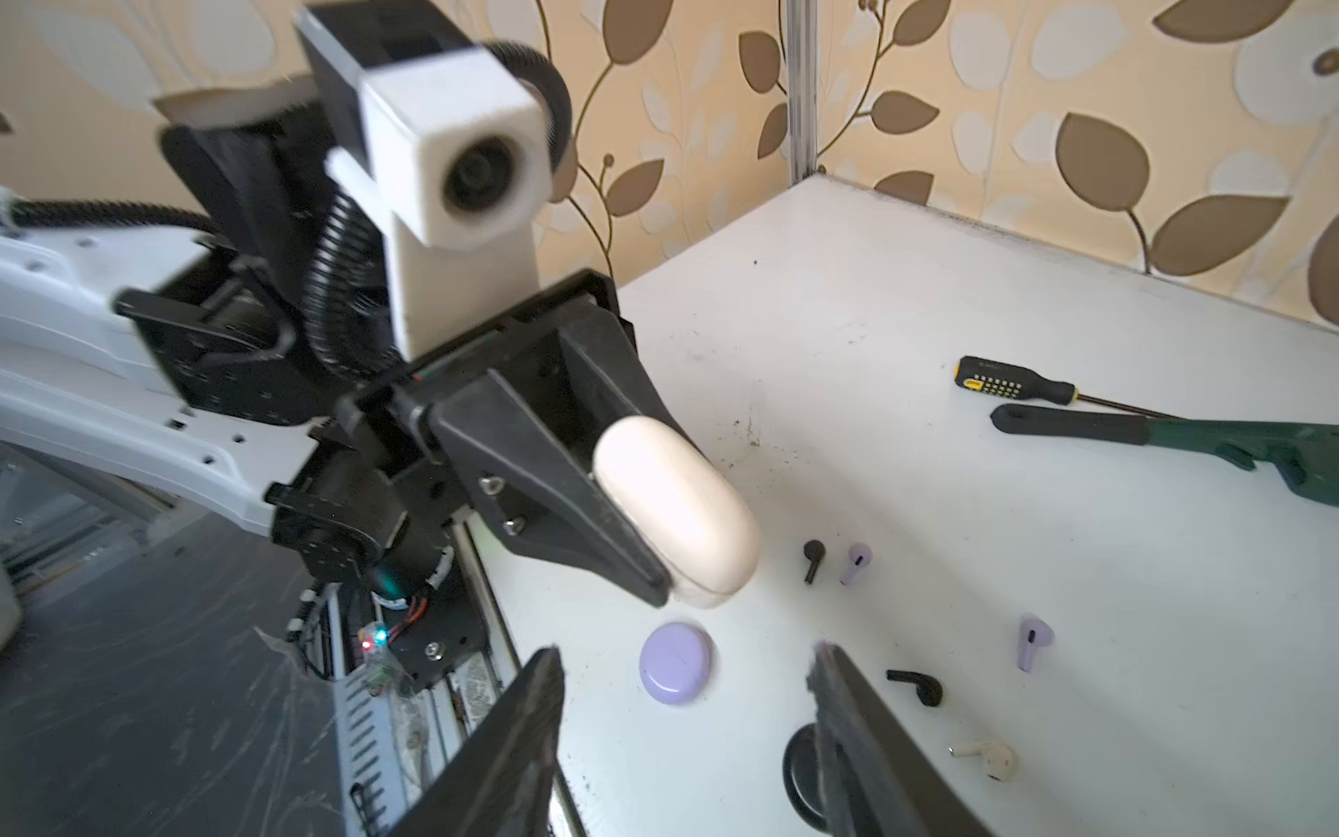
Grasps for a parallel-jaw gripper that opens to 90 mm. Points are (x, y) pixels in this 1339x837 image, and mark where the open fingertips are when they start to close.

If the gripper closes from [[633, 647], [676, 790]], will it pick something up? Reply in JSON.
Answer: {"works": false, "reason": "slips"}

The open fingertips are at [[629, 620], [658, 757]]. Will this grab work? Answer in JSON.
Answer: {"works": false, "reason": "slips"}

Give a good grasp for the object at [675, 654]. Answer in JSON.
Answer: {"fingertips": [[633, 700], [715, 632]]}

